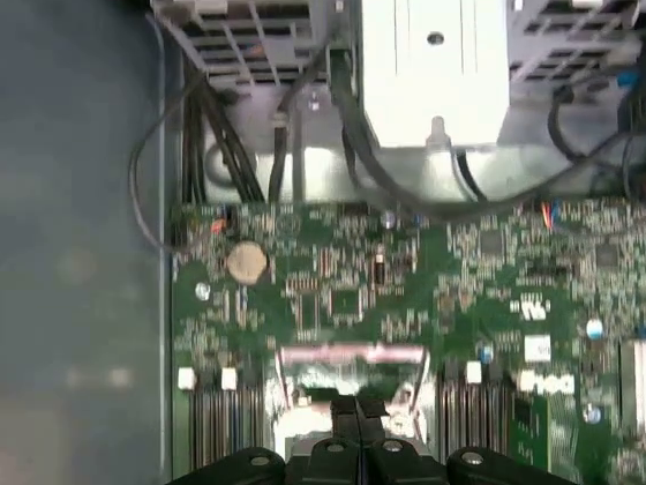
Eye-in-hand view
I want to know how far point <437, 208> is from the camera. Roughly 0.229 m.
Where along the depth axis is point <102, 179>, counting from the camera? Roughly 0.172 m.
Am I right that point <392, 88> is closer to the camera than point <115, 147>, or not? Yep.
